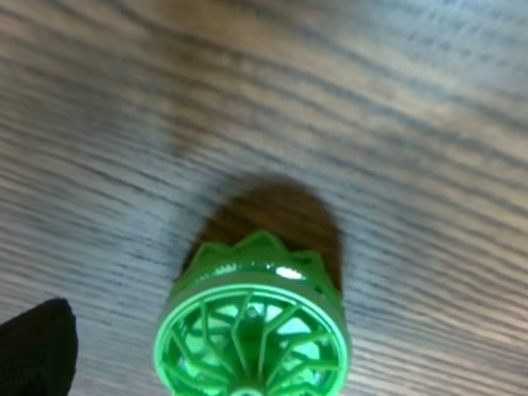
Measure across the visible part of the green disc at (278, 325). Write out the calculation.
Actual span: about 4.6 cm
Edges: (159, 325), (344, 325)
Apparent span = 344 - 159 = 185 px
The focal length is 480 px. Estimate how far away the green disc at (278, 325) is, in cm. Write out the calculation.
Depth = focal length * actual span / apparent span = 480 * 4.6 / 185 = 11.9 cm
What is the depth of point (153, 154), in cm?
12.7
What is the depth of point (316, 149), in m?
0.127
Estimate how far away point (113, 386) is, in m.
0.157
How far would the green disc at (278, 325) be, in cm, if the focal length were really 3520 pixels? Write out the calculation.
Depth = focal length * actual span / apparent span = 3520 * 4.6 / 185 = 87.5 cm
